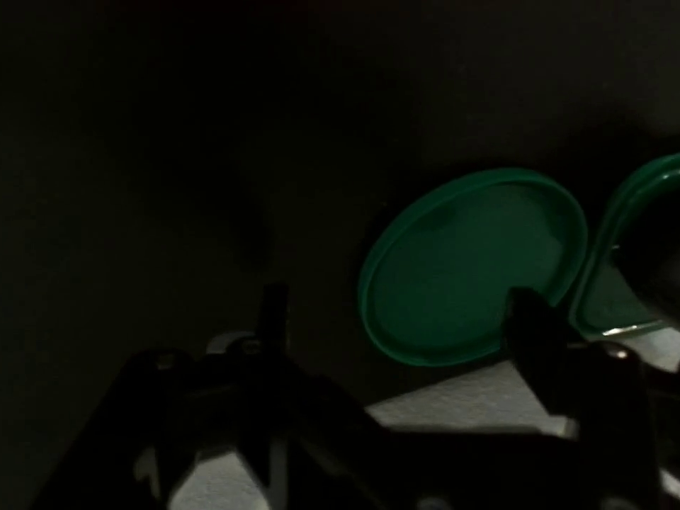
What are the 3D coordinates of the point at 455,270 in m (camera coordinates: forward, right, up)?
(0.188, 0.041, -0.005)

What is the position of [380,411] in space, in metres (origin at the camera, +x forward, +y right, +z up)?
(0.228, 0.017, -0.068)

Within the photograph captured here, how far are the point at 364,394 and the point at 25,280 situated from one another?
138mm

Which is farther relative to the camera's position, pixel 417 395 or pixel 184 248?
pixel 417 395

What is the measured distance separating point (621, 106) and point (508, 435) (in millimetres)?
120

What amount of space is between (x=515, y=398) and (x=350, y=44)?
6.45 inches

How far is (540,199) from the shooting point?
179 millimetres

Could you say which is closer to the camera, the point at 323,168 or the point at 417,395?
the point at 323,168

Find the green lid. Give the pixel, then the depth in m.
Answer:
(467,268), 0.190 m

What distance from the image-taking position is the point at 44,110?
120mm

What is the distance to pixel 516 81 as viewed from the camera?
0.153 metres

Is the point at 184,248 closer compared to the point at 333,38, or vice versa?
the point at 333,38

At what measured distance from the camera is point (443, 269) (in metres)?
0.187

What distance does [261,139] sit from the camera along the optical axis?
14.0 centimetres

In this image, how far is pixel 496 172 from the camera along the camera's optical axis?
0.547 feet

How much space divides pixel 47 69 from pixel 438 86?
0.326 ft

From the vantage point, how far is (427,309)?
197mm

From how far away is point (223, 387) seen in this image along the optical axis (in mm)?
112
